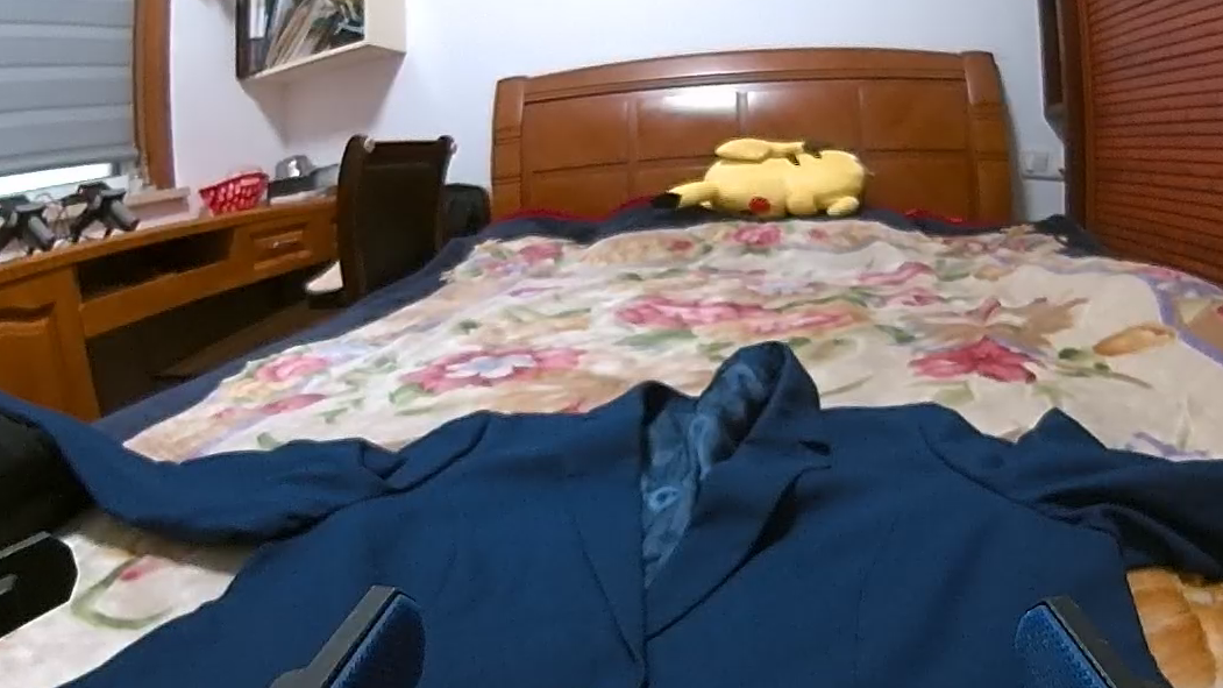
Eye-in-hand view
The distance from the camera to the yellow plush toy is 1.7 metres.
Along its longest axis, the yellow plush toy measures 0.4 metres.
